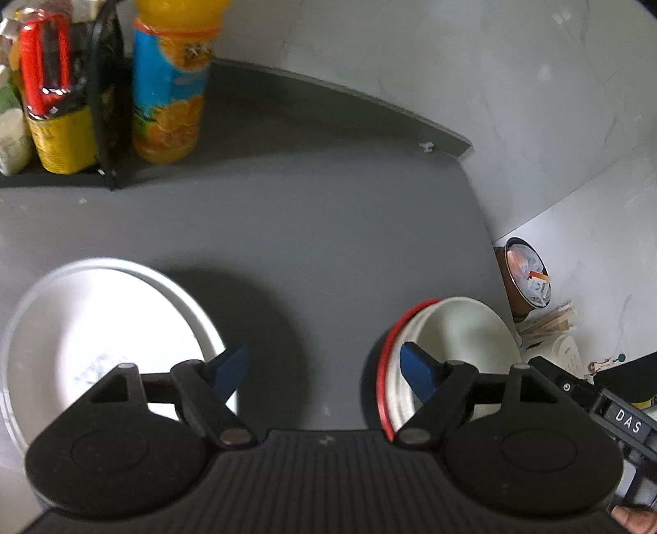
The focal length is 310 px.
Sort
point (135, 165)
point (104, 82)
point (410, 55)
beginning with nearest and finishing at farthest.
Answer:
point (104, 82) < point (135, 165) < point (410, 55)

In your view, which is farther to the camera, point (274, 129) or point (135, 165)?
point (274, 129)

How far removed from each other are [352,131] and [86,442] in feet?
1.634

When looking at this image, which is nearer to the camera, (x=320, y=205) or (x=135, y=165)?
(x=135, y=165)

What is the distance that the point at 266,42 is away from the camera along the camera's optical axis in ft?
1.076

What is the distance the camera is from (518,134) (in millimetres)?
527

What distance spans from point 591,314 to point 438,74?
2.728 feet

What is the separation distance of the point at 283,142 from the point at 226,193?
0.393 ft

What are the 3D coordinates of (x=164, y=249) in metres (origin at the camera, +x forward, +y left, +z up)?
(0.272, 0.159, 0.026)

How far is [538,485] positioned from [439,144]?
24.02 inches

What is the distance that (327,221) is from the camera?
36.6cm

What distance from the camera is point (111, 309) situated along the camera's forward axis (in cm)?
21.9

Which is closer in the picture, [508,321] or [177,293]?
[177,293]

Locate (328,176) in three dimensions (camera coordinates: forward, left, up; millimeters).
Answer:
(395, -2, 132)

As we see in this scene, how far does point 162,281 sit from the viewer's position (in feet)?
0.710

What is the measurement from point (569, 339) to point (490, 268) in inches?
13.99

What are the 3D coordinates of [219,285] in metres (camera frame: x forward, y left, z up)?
(0.284, 0.103, -0.010)

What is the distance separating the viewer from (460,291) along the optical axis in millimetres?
424

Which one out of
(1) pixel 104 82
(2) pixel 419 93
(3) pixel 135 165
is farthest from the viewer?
(2) pixel 419 93

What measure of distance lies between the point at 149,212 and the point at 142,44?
17.1 cm

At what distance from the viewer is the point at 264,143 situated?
37.0 centimetres

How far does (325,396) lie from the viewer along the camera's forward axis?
0.947 feet

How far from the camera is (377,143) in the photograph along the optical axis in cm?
47.0
